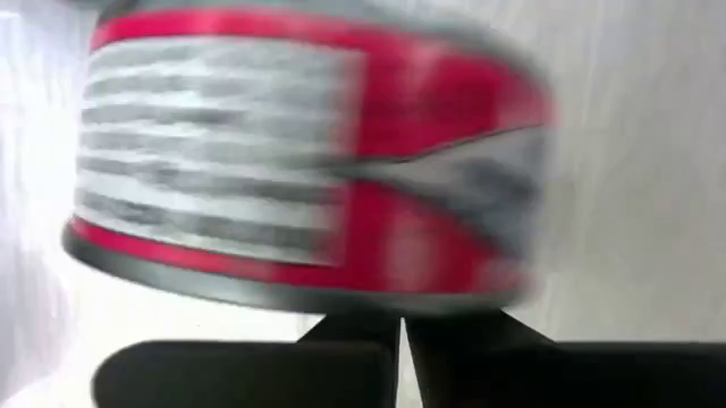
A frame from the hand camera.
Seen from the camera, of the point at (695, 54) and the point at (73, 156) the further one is the point at (73, 156).
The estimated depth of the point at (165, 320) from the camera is 0.142 metres.
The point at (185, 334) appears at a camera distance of 0.143 metres.
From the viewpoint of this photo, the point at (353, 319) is 0.066 metres away.
